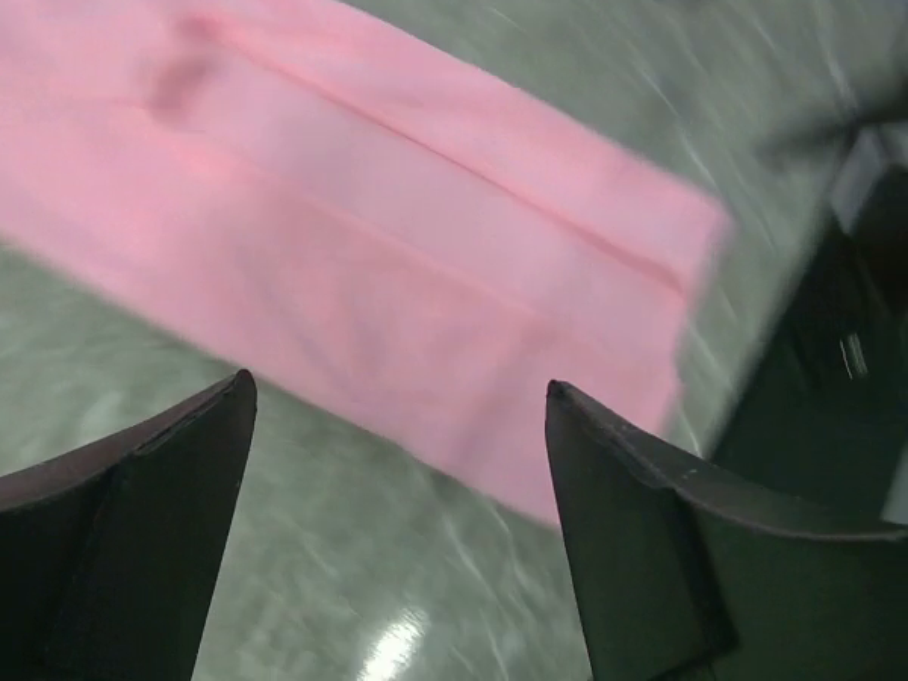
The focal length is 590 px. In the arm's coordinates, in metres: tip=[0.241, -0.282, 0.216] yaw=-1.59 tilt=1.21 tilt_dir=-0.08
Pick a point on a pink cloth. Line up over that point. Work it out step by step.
Pink cloth: at (314, 195)
Where the gripper would land: (357, 462)
Offset right in the image ≈ -0.034 m
Offset up in the image ≈ 0.164 m
Image right, in the arm's axes = (cos(yaw), sin(yaw)) = (cos(-1.59), sin(-1.59)) = (-0.019, -1.000)
Image up, in the arm's axes = (-sin(yaw), cos(yaw)) = (1.000, -0.019)
Move = offset right · image right + offset up · image up = -0.034 · (-0.019, -1.000) + 0.164 · (1.000, -0.019) = (0.165, 0.031) m
New position = tip + move = (0.241, -0.282) + (0.165, 0.031) = (0.406, -0.251) m
Length of the move = √(0.165² + 0.031²) = 0.168 m
Already lined up (within 0.02 m)? 0.168 ≥ 0.02, so no
